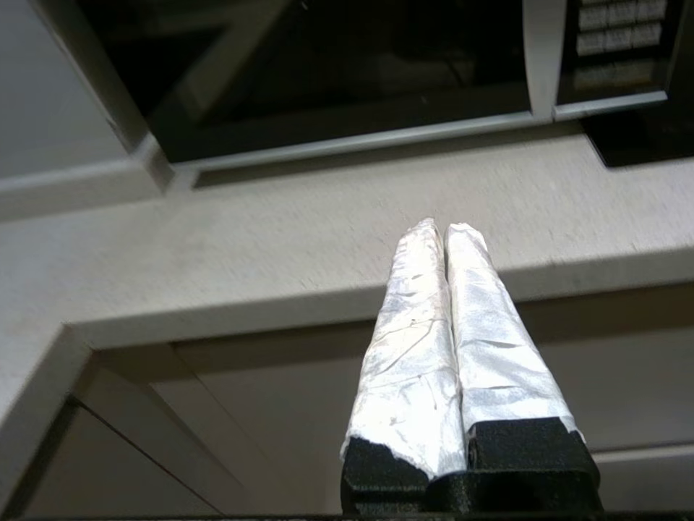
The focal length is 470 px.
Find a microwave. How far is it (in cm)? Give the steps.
Position in the image: (267, 80)
Edges: (120, 84), (667, 84)
Apparent size = 667 - 120 = 547 px
Physical size ≈ 49.3 cm
Distance = focal length × physical size / apparent size = 470 × 49.3 / 547 = 42.4 cm
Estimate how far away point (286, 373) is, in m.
0.479
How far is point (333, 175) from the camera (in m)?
0.490
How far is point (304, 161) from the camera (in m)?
0.518
